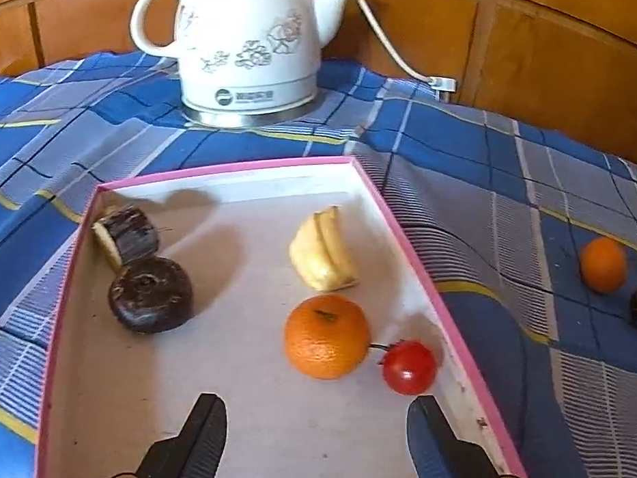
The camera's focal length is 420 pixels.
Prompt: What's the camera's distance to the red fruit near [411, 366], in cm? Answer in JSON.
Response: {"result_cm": 18.4}

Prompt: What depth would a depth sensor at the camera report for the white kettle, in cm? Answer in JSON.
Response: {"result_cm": 32.3}

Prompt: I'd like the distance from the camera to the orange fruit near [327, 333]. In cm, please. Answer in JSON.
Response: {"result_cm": 17.8}

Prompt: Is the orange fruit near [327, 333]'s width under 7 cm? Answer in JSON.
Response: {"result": true}

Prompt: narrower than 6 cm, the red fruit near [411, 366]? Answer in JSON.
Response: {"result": true}

